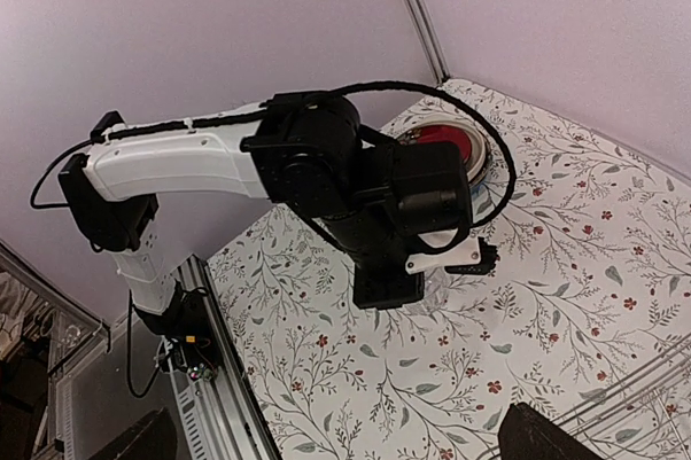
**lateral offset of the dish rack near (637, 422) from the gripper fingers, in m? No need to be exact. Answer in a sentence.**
The left/right displacement of the dish rack near (637, 422) relative to the tool tip is 0.33 metres right.

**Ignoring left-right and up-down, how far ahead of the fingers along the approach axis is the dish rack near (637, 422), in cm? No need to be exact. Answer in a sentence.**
The forward distance from the fingertips along the tool axis to the dish rack near (637, 422) is 12 centimetres.

